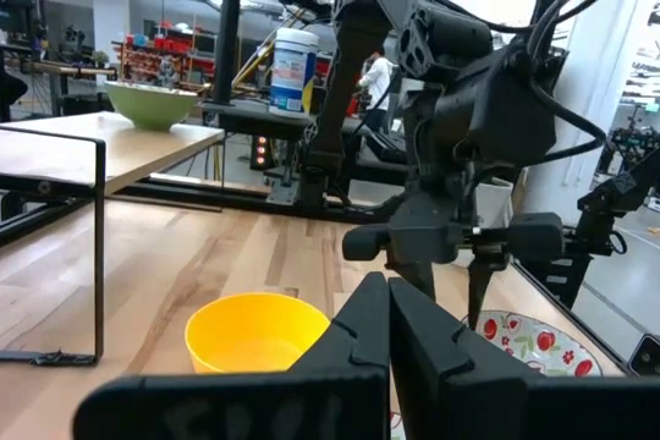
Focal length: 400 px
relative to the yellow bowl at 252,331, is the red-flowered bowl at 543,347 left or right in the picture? right
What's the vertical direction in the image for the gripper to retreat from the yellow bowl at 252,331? up
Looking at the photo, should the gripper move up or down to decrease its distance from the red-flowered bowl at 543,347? down
